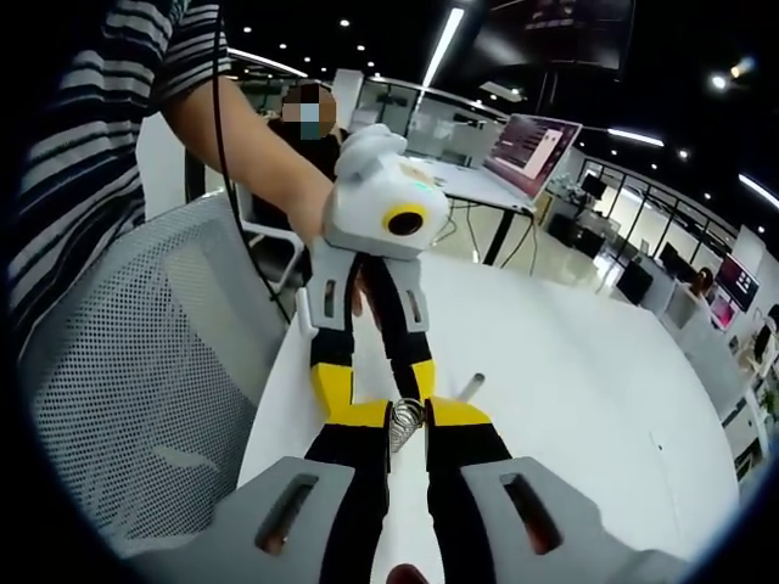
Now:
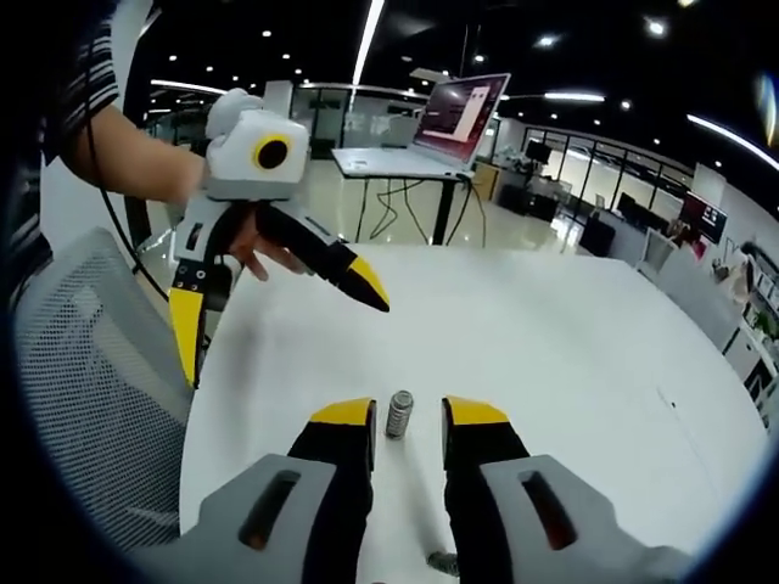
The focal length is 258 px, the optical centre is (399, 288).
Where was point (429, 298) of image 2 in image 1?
[482, 315]
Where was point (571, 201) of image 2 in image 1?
[617, 241]
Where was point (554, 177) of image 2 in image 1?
[605, 213]
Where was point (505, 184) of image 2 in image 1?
[557, 212]
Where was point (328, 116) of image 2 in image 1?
[394, 112]
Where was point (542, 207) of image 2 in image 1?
[588, 242]
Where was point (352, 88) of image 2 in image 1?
[421, 89]
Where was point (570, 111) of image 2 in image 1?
[629, 150]
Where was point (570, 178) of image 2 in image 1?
[620, 217]
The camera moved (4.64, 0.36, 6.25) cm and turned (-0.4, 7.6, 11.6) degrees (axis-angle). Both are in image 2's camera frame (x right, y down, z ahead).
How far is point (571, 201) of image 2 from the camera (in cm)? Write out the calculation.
Same point in image 1: (617, 241)
Lens distortion: too large to triangulate
Depth: about 440.1 cm
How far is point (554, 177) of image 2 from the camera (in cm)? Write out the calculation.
Same point in image 1: (605, 213)
Lens distortion: too large to triangulate
Depth: about 472.4 cm
